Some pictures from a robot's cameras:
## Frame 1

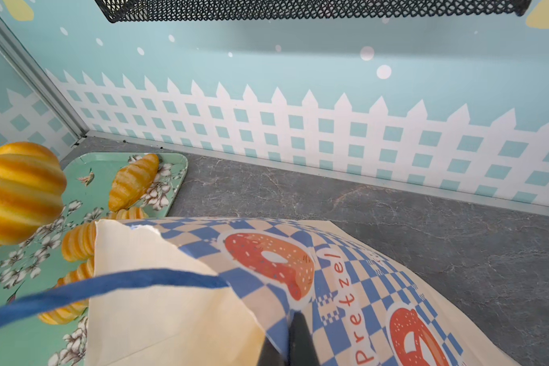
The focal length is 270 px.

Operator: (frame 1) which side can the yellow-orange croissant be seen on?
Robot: left
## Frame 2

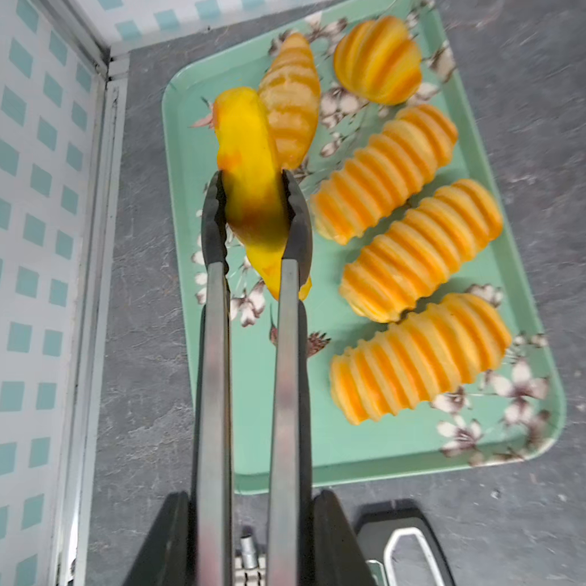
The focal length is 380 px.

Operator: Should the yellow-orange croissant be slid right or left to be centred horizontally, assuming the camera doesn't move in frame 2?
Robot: left
